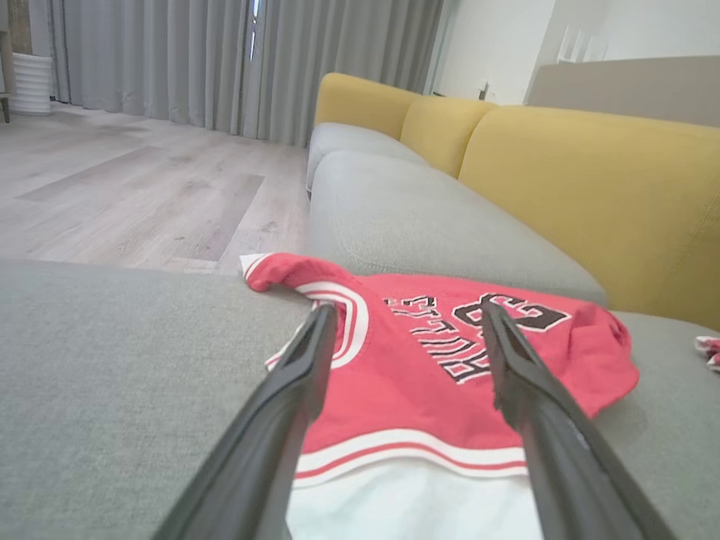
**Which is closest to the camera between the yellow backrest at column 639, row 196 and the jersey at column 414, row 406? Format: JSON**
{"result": "jersey"}

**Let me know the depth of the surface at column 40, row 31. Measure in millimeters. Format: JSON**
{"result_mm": 2802}

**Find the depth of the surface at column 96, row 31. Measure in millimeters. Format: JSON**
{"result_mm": 2941}

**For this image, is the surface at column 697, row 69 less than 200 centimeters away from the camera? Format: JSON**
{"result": true}

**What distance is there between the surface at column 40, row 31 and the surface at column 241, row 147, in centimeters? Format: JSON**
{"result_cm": 160.6}

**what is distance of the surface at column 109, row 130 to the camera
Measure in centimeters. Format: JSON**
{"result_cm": 251.9}

